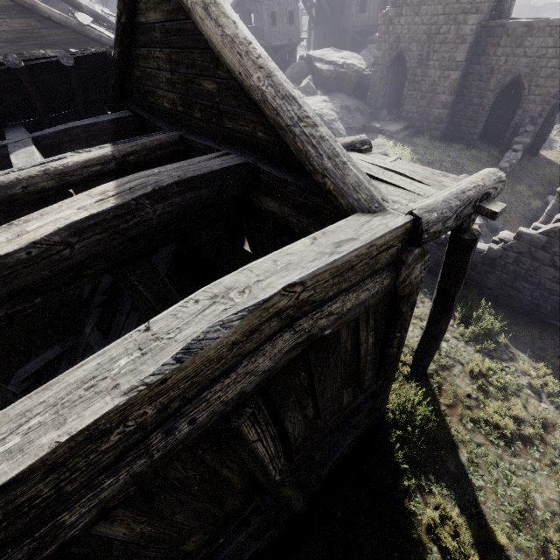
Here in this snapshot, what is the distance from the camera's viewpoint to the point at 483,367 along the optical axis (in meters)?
7.96

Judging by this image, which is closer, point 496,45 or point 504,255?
point 504,255

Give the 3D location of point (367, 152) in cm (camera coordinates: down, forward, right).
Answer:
(-226, 497, 154)

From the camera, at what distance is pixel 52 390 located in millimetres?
1500

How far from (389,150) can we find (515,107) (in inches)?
421

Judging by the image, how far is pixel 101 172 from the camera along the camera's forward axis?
180 inches

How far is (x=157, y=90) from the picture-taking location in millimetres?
5340

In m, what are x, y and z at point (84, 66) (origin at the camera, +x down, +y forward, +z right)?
(-4.60, 6.05, -4.23)

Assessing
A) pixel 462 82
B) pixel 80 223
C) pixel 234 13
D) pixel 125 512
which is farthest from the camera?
pixel 462 82

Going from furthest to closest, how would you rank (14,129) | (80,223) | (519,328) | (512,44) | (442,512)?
(512,44) > (519,328) > (14,129) > (442,512) > (80,223)

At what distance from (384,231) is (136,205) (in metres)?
2.65

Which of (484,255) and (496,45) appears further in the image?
(496,45)

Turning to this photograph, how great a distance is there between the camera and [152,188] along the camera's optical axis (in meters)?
3.20

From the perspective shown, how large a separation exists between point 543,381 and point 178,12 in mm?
11522

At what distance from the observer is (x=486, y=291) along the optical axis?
1017 centimetres

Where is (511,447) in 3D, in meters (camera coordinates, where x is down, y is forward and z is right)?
(3.92, 6.55, 5.41)

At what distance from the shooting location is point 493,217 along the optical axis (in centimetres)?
330

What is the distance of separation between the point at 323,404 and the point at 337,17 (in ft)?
124

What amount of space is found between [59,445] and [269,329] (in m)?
1.26

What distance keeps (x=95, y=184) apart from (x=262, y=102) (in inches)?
312

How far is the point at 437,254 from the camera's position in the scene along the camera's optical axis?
10.3m

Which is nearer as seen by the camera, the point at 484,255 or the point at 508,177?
the point at 484,255

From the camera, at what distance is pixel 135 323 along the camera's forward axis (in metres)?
7.18
